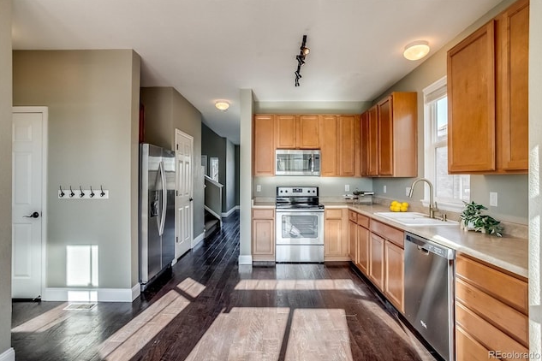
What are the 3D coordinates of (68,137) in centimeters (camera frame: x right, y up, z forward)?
(-216, 46, 284)

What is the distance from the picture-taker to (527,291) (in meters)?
1.22

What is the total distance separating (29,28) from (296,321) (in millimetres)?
3633

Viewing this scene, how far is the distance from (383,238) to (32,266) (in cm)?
372

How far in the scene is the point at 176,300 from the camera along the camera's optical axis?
286 cm

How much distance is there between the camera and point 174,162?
3932 millimetres

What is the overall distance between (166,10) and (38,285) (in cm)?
307

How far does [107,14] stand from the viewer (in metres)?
2.23

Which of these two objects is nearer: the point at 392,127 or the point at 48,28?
the point at 48,28

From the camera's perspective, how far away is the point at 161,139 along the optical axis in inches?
159

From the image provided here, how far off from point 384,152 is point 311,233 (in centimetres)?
159

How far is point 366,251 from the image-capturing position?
3356mm

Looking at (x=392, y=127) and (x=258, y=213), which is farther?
(x=258, y=213)

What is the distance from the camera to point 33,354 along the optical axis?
199 cm

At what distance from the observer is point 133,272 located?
2914mm

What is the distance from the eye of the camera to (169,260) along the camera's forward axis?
12.1ft

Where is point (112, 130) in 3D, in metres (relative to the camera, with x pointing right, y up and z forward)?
(-1.69, 0.53, 2.85)

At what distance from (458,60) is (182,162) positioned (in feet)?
12.8

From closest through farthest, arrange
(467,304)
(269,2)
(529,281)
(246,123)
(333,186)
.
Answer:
(529,281)
(467,304)
(269,2)
(246,123)
(333,186)

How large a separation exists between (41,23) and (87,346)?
109 inches

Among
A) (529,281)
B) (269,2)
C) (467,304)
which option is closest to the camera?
(529,281)

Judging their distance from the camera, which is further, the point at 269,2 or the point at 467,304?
the point at 269,2

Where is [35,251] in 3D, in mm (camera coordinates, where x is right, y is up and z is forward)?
(-2495, -749, 2830)
